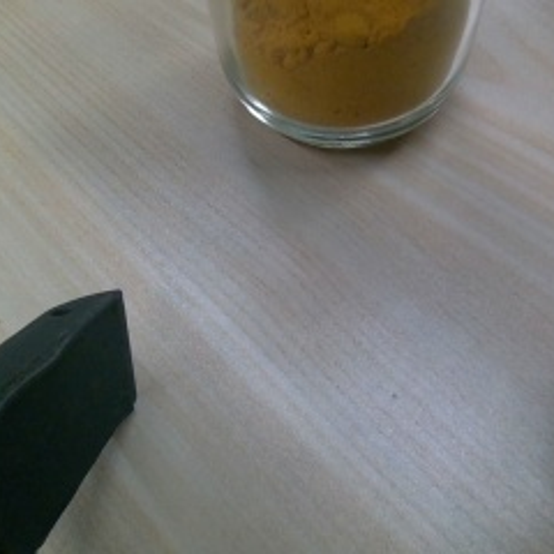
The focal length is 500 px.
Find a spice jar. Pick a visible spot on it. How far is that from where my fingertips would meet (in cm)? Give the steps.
Where the fingertips would meet: pixel (369, 305), depth ≈ 11.2 cm
Spice jar: pixel (342, 65), depth ≈ 7.4 cm
Forward = object depth − fingertip depth = 7.4 − 11.2 = -3.8 cm
Right of the fingertips ≈ -0.7 cm
Down from the fingertips ≈ -3.8 cm
Total distance = √(forward² + right² + down²) = √((-3.8)² + (-0.7)² + (-3.8)²) = 5.4 cm
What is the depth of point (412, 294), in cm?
8.5
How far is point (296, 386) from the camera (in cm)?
7.7
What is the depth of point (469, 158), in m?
0.099
